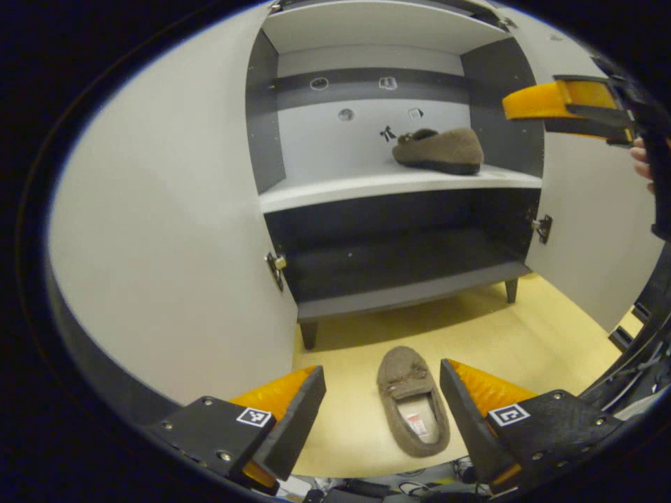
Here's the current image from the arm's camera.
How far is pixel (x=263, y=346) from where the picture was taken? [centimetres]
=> 21.4 centimetres
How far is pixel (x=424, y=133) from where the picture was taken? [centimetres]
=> 32.6 centimetres
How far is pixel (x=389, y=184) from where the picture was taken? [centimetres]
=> 25.6 centimetres
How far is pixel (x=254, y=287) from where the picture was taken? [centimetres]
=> 23.1 centimetres
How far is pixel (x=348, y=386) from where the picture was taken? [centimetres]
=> 32.9 centimetres
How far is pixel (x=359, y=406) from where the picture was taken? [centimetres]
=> 28.6 centimetres
